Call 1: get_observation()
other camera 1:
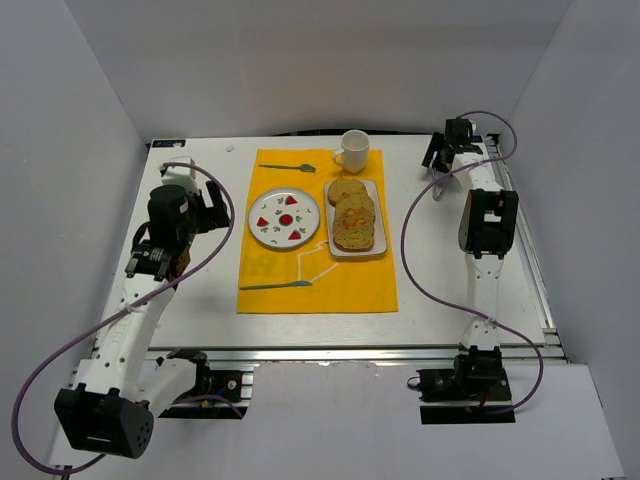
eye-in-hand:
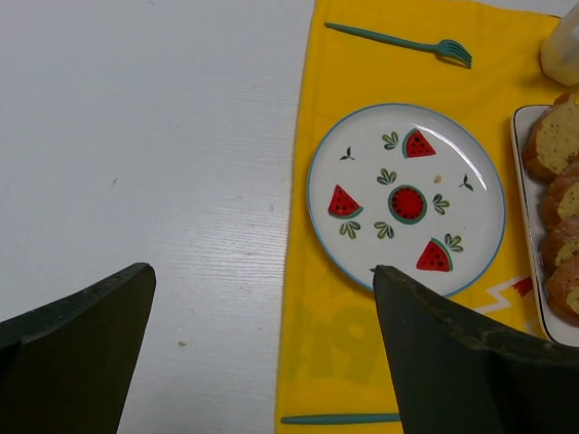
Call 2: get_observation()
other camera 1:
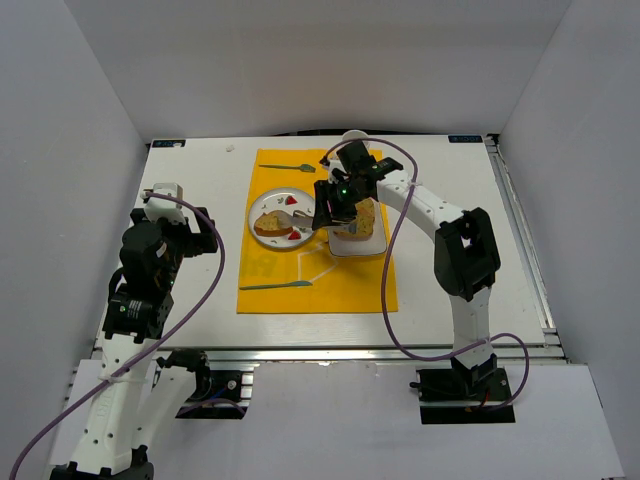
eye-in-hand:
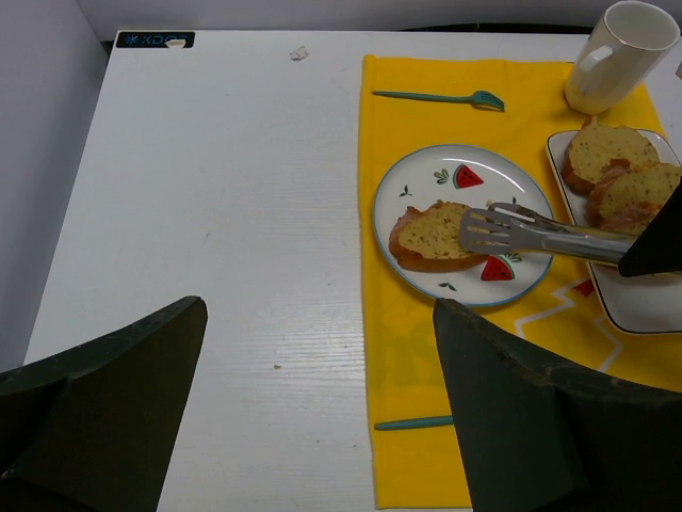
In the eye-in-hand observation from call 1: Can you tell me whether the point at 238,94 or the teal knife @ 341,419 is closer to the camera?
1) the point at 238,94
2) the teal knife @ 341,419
2
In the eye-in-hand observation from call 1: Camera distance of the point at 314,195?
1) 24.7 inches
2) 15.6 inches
2
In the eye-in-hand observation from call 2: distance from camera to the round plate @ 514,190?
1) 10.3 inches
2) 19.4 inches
2
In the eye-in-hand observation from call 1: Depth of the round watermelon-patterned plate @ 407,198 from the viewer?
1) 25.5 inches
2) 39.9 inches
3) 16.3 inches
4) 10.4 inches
3
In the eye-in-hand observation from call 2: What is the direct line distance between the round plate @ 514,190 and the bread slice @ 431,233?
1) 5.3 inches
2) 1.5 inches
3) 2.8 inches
1
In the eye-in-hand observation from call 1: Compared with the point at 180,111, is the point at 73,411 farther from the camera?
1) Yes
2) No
2
